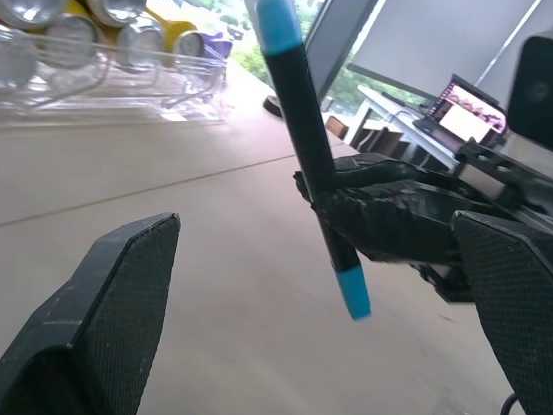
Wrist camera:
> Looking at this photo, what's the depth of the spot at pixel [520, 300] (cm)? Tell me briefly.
7.3 cm or so.
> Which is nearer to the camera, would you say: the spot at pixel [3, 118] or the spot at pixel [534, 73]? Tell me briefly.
The spot at pixel [534, 73], by the look of it.
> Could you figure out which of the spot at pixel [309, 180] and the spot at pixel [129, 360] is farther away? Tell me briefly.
The spot at pixel [309, 180], it's more distant.
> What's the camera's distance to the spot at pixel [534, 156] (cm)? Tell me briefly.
That's 14.7 cm.
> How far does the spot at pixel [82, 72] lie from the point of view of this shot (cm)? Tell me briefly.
Depth: 34.7 cm.
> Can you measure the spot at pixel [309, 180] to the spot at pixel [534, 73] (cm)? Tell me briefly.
roughly 8.9 cm
